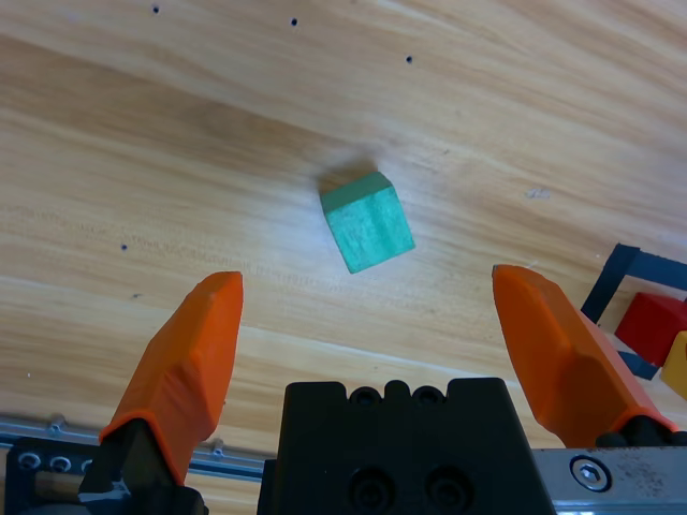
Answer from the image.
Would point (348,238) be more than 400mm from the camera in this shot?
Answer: nope
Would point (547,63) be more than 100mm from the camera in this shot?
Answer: yep
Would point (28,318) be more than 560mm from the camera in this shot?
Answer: nope
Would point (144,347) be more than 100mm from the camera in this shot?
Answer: yep
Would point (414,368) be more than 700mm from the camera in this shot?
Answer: nope
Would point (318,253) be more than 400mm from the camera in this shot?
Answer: nope
